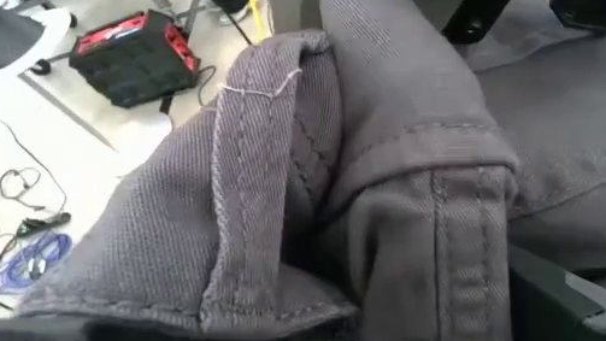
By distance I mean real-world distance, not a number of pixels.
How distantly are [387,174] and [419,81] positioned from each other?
0.019 meters

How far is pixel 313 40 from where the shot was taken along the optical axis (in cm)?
7.7

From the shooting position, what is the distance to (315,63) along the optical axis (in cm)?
7.8

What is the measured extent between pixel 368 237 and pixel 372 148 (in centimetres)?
1.6

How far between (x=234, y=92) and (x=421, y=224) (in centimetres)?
3.9

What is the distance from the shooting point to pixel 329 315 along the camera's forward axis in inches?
2.63

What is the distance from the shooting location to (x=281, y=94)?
6.9 cm

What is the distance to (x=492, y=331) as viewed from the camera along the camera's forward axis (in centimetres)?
6.2

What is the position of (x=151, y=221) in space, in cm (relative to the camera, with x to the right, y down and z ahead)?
(-2.4, 0.8, 6.3)

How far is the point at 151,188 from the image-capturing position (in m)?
0.065

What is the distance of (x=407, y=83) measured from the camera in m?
0.071

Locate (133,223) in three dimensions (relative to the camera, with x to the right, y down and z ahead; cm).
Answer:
(-2.6, 0.8, 6.2)

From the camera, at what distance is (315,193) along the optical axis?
77mm

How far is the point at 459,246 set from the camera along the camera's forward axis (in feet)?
0.202

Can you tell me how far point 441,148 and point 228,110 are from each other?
0.121 feet

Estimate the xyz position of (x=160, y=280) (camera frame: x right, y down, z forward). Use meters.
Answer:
(-0.021, 0.016, 0.059)

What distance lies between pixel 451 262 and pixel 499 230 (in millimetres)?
10
